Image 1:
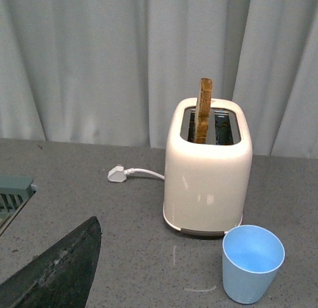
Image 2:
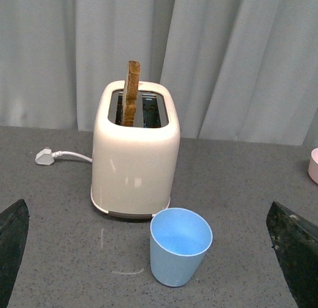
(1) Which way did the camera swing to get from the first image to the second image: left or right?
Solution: right
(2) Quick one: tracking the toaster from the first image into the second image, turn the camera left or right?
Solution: left
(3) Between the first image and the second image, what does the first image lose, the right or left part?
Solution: right
